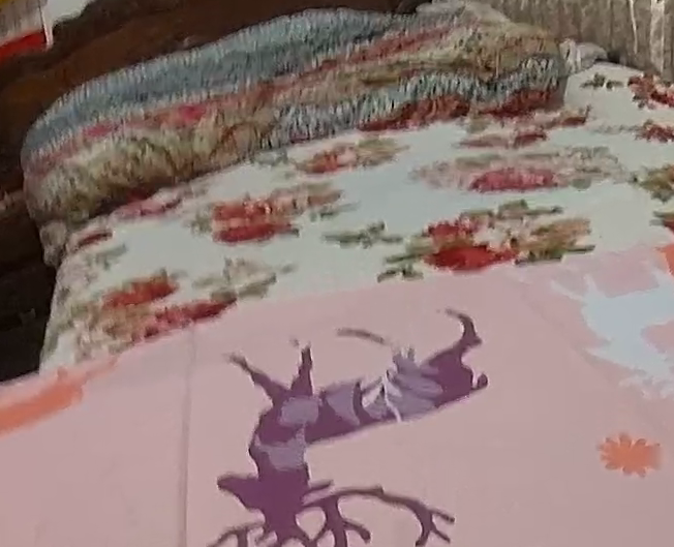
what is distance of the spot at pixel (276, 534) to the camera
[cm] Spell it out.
twenty-eight centimetres
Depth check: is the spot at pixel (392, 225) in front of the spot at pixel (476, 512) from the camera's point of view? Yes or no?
no
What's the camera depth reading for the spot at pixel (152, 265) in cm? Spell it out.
ninety-two centimetres
